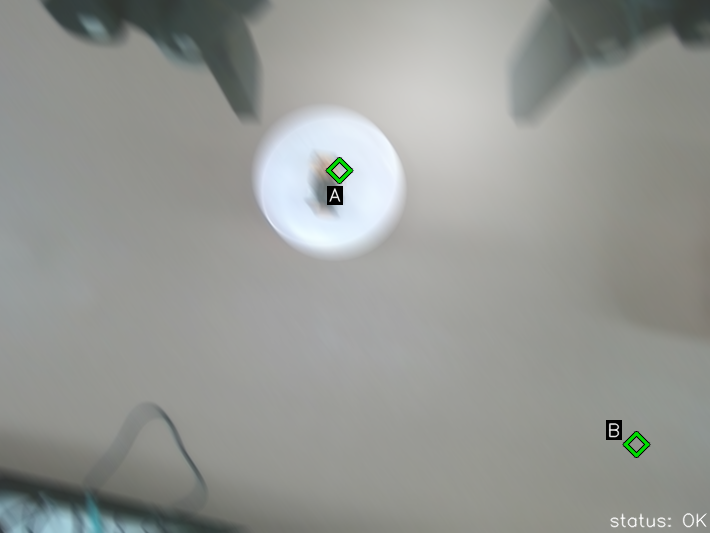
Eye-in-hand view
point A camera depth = 53.6 centimetres
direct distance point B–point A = 51.7 centimetres
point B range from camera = 54.8 centimetres
